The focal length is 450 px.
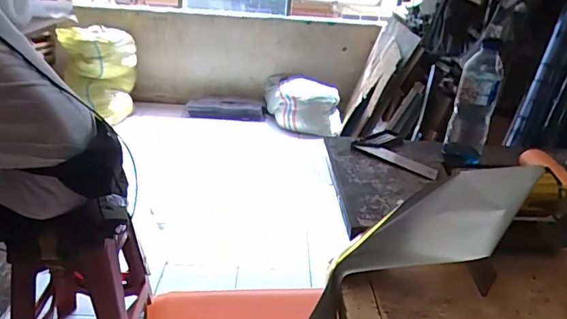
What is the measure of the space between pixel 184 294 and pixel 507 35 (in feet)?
6.656

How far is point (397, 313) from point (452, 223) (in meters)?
0.139

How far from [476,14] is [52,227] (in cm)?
219.7

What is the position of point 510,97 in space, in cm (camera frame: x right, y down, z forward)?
(122.1, -33.2, 244.2)

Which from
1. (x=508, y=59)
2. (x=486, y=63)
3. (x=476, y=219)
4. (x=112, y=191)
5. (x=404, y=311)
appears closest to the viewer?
(x=404, y=311)

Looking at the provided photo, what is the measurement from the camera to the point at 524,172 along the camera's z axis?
0.561 metres

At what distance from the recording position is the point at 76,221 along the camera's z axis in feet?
3.722

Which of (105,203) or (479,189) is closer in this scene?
(479,189)

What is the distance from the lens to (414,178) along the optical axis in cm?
76.8

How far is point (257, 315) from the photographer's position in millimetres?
1029

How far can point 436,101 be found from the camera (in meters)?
2.711

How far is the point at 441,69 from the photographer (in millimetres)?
2683

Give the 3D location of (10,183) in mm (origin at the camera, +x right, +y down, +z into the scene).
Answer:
(-635, 56, 1055)

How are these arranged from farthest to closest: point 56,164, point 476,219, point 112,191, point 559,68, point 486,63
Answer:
point 559,68
point 112,191
point 56,164
point 486,63
point 476,219

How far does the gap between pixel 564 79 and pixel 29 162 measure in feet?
6.965

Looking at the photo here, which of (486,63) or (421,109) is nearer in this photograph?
(486,63)

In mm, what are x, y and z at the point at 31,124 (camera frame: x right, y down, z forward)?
(-568, -79, 1022)

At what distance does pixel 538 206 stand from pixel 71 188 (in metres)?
1.014

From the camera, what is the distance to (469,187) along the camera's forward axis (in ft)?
1.820

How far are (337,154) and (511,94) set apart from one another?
1.947m

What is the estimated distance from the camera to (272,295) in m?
1.056

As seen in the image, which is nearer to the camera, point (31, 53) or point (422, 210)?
point (422, 210)

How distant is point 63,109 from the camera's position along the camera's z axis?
1105 mm
